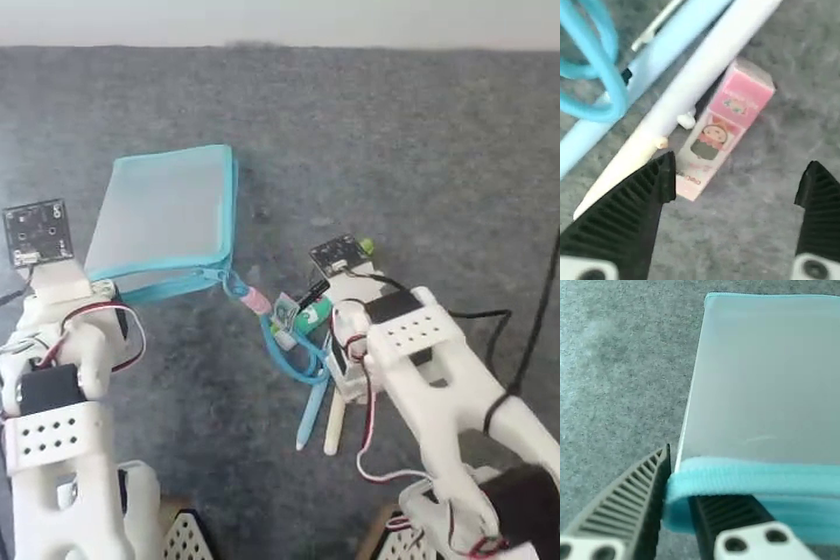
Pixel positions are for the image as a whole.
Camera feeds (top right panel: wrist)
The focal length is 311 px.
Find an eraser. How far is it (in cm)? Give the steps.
Location: (727, 124)
Opposite edges: (699, 117), (736, 143)
Apparent span = sqrt((736 - 699)^2 + (143 - 117)^2) = 45 px
True span: about 1.9 cm
Distance = focal length * true span / apparent span = 311 * 1.9 / 45 = 13.1 cm
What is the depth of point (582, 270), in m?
0.07
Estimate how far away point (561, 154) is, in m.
0.13
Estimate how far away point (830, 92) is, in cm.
12.4
